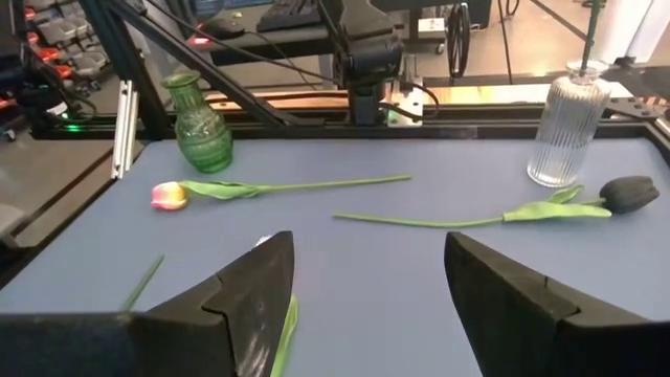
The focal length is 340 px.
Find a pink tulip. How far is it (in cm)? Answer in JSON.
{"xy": [169, 193], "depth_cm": 42.1}
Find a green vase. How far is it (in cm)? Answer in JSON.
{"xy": [203, 134], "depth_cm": 45.3}
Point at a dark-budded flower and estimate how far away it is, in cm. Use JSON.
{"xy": [629, 193], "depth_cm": 33.2}
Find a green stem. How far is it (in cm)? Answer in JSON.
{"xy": [340, 215], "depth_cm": 39.2}
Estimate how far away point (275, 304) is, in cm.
8.4
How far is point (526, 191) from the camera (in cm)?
38.7
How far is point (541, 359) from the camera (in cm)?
6.2
